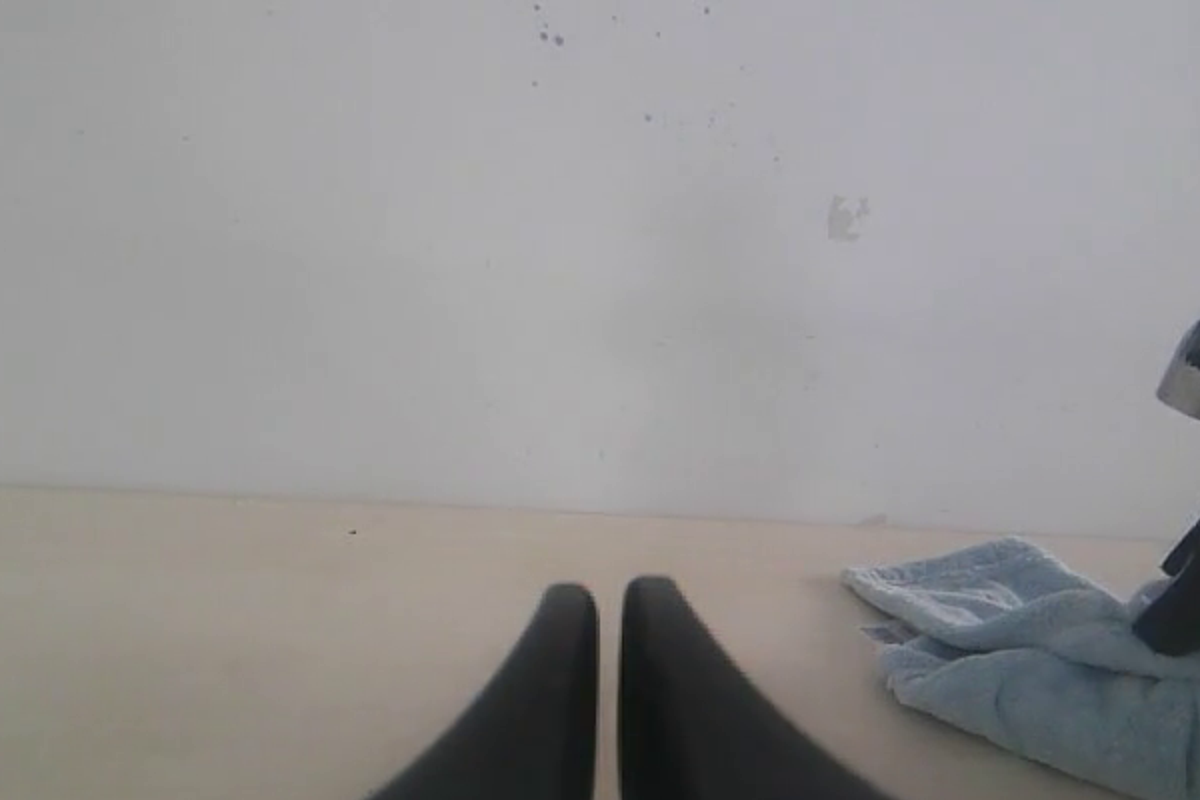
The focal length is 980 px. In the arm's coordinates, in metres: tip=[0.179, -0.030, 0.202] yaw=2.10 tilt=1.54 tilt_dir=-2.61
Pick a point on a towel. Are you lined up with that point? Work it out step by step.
Towel: pixel (1051, 661)
Where the gripper would land if lowered vertically: below the image
Offset right in the image ≈ 0.233 m
Offset up in the image ≈ 0.295 m
Image right, in the arm's axes = (cos(yaw), sin(yaw)) = (cos(2.10), sin(2.10)) = (-0.505, 0.863)
Image up, in the arm's axes = (-sin(yaw), cos(yaw)) = (-0.863, -0.505)
Move = offset right × image right + offset up × image up = 0.233 × (-0.505, 0.863) + 0.295 × (-0.863, -0.505) = (-0.372, 0.052) m
New position = tip + move = (0.179, -0.030) + (-0.372, 0.052) = (-0.193, 0.022) m
Length of the move = √((-0.372)² + 0.052²) = 0.376 m
Lined up (within 0.02 m)? 0.376 ≥ 0.02, so no
